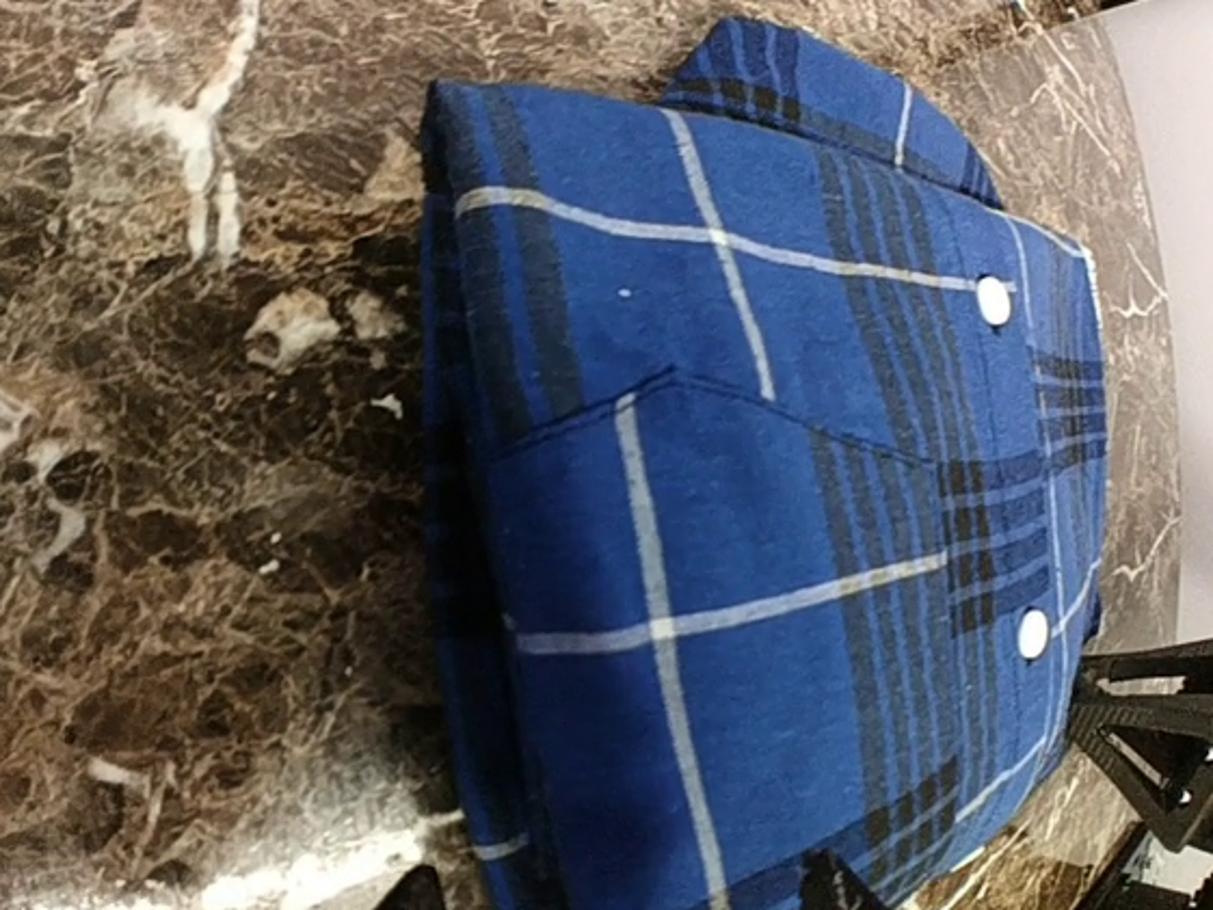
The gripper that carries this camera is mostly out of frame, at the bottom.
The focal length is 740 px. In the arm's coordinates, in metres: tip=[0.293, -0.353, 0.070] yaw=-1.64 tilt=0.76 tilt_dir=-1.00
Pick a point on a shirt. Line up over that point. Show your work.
Shirt: at (757, 524)
Where the gripper would land: (543, 845)
Gap right in the image ≈ 0.035 m
Gap up in the image ≈ 0.051 m
Image right, in the arm's axes = (cos(yaw), sin(yaw)) = (cos(-1.64), sin(-1.64)) = (-0.069, -0.998)
Image up, in the arm's axes = (-sin(yaw), cos(yaw)) = (0.998, -0.069)
Move = gap right * image right + gap up * image up = 0.035 * (-0.069, -0.998) + 0.051 * (0.998, -0.069) = (0.048, -0.038) m
New position = tip + move = (0.293, -0.353) + (0.048, -0.038) = (0.341, -0.391) m
Length of the move = sqrt(0.048^2 + (-0.038)^2) = 0.061 m
Lined up before moving (within 0.02 m)? 0.061 >= 0.02, so no
